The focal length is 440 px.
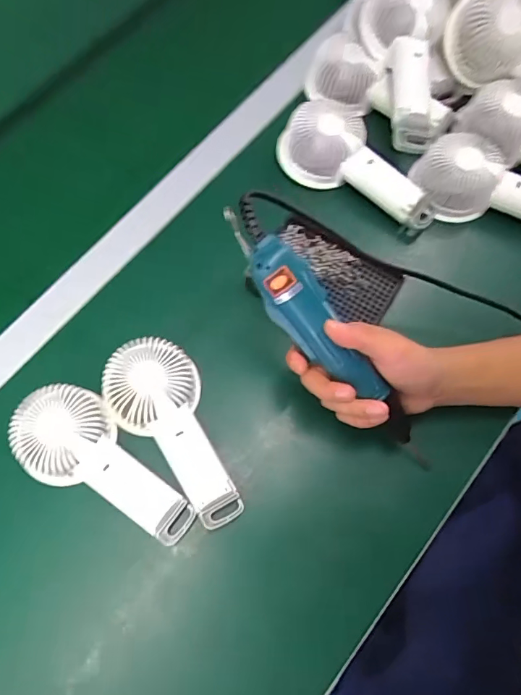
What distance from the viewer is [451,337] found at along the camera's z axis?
490 millimetres

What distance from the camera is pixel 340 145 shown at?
1.664 feet

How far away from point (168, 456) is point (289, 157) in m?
0.34

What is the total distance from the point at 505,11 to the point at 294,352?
0.43 metres

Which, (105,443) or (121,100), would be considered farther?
(121,100)

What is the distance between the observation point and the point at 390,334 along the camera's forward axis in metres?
0.36

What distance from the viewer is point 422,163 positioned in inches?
20.65

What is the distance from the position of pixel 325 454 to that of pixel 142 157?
2.636 feet

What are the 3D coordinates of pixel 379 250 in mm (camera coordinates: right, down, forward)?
(131, -103, 544)

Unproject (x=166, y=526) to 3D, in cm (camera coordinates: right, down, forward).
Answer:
(-8.0, 15.3, 35.3)

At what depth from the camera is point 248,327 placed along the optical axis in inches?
19.31

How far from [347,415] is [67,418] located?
240 mm

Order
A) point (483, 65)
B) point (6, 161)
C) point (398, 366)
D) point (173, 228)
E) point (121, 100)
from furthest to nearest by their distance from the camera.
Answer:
point (121, 100), point (6, 161), point (483, 65), point (173, 228), point (398, 366)

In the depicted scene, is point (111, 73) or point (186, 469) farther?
point (111, 73)

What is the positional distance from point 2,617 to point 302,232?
1.535ft

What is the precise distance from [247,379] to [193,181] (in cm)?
23.1

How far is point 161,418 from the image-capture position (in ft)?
1.24

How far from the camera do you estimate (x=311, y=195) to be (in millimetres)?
535

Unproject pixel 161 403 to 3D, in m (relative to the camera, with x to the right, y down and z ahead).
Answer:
(-0.088, 0.051, 0.380)

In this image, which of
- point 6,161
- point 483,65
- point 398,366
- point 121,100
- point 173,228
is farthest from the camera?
point 121,100

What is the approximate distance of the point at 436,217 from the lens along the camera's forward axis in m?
0.53

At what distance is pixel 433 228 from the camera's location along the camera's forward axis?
0.53 m

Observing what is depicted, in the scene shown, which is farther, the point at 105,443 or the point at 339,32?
the point at 339,32
